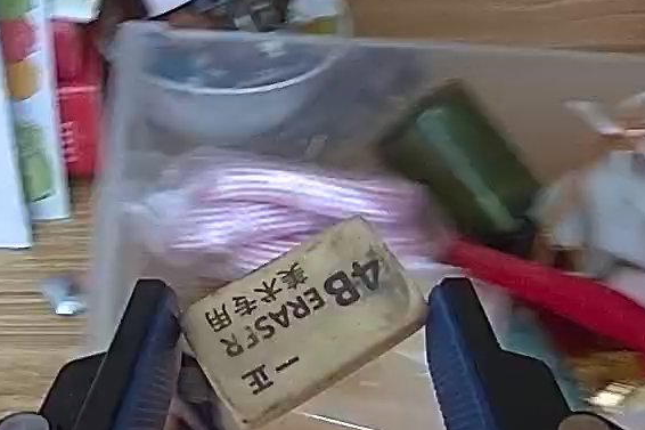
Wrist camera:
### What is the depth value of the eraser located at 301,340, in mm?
about 116 millimeters

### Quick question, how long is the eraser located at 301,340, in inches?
about 1.6 inches

